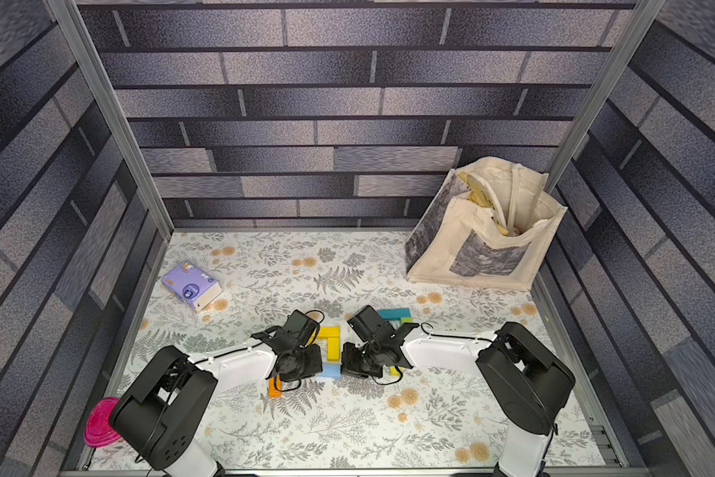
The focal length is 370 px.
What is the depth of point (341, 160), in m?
1.08
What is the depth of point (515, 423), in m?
0.52
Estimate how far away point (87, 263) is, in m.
0.86
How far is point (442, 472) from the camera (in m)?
0.79
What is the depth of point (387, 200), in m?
1.20
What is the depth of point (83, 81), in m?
0.85
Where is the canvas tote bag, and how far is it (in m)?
(490, 222), 0.875 m
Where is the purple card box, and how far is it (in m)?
(192, 286), 1.014 m
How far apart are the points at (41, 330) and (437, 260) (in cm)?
92.9
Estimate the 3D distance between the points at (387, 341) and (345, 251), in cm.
51.7
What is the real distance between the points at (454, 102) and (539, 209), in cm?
34.7
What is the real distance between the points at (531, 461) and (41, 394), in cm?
89.3
